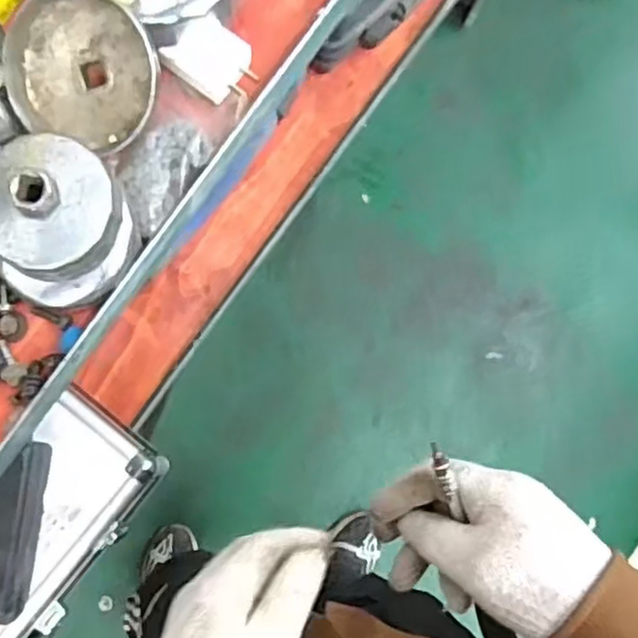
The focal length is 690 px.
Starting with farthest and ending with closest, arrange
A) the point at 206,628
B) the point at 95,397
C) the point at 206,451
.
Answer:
1. the point at 206,451
2. the point at 95,397
3. the point at 206,628

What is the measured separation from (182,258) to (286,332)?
496 mm

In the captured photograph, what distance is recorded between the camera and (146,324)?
97.2cm

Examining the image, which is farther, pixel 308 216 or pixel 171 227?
pixel 308 216

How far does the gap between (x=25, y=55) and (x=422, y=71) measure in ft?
4.007

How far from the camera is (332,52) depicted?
994mm

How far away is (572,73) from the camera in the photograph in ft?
5.440

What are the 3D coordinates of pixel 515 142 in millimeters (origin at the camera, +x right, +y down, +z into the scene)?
(399, -355, 1569)

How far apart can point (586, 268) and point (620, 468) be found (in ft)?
1.354

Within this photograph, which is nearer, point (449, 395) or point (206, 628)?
point (206, 628)

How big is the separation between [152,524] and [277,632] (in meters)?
1.121

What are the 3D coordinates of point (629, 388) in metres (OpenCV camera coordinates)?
(0.628, 0.153, 1.494)

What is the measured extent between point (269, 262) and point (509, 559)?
110.9cm

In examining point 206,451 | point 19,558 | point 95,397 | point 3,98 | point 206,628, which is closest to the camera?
point 206,628

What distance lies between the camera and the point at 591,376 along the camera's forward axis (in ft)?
4.853

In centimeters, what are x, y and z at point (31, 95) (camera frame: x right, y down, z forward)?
(-18.6, -14.1, 45.1)

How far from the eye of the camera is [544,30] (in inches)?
64.39

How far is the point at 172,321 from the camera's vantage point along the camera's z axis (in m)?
0.983

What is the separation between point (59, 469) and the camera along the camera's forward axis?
2.521 feet

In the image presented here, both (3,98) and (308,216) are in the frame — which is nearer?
(3,98)

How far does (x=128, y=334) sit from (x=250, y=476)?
23.10 inches

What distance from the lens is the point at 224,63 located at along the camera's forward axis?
0.470m

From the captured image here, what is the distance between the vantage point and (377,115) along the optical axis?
1517 mm
